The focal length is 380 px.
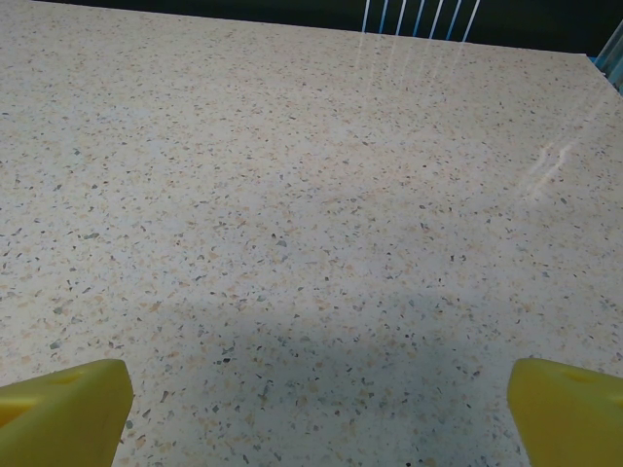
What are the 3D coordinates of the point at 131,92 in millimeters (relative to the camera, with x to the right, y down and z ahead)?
(-138, -110, 288)

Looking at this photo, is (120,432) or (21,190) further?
(21,190)

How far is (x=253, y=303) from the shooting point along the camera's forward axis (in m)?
0.185

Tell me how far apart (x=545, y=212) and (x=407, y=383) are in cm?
15.5

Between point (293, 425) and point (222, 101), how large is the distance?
0.234 m

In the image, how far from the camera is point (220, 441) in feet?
0.482

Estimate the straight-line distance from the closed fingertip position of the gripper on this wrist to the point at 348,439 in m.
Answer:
0.075

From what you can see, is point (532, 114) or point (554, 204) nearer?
point (554, 204)

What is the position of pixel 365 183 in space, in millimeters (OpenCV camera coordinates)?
(34, -35, 245)

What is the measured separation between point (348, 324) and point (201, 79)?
236mm

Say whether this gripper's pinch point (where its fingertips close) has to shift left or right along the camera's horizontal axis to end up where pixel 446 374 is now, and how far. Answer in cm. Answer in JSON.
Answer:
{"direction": "right", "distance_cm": 5.9}

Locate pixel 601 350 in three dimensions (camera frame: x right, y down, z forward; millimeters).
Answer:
(141, 56, 184)

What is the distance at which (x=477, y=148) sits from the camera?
0.280 m

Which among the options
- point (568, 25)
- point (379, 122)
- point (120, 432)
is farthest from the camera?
point (568, 25)

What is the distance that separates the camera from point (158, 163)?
0.241 meters

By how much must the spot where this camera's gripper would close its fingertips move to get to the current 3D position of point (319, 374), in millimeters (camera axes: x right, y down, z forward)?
(2, 25, 73)

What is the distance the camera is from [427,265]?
20.9cm

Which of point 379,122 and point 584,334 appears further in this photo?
point 379,122

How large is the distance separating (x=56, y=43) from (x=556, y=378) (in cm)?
41.7

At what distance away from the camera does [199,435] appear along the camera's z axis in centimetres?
14.8

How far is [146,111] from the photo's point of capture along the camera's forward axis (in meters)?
0.275

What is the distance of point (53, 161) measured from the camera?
235 millimetres

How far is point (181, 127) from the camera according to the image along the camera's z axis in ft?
0.873

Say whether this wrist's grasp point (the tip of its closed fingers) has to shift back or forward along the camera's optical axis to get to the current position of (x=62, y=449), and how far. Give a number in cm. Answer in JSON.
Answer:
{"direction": "back", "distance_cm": 2.1}

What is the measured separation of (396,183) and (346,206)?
42 mm

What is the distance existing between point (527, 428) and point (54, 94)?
0.341 m

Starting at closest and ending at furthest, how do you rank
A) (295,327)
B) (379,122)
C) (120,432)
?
(120,432), (295,327), (379,122)
